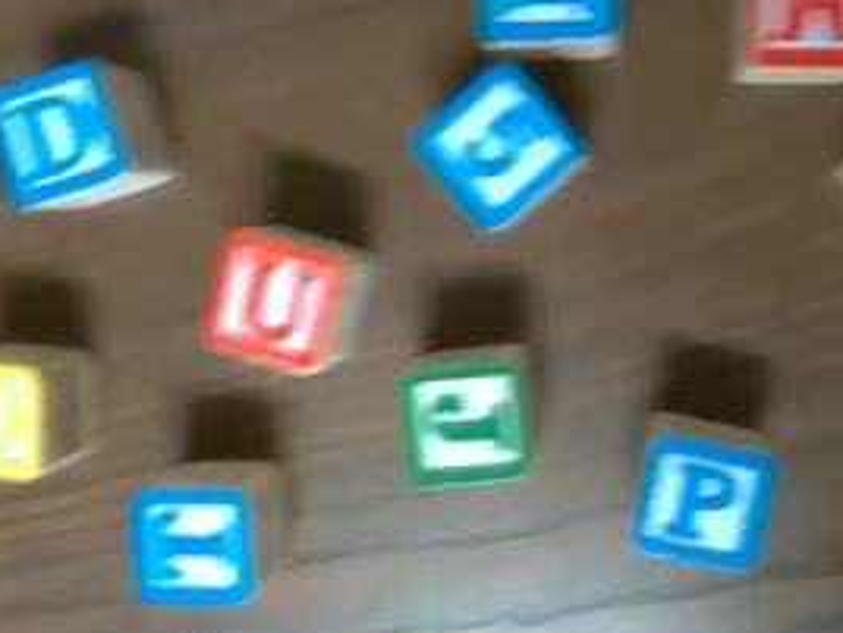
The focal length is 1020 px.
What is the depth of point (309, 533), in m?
0.291
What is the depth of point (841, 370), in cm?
27.4
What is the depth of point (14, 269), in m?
0.288
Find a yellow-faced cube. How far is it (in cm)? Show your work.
Pixel: (11, 398)
Edges: (9, 347), (9, 480)
Span in the image = 480 - 347 = 133 px
True span: about 3.4 cm
Depth = focal length * true span / span in the image = 1020 * 3.4 / 133 = 26.1 cm
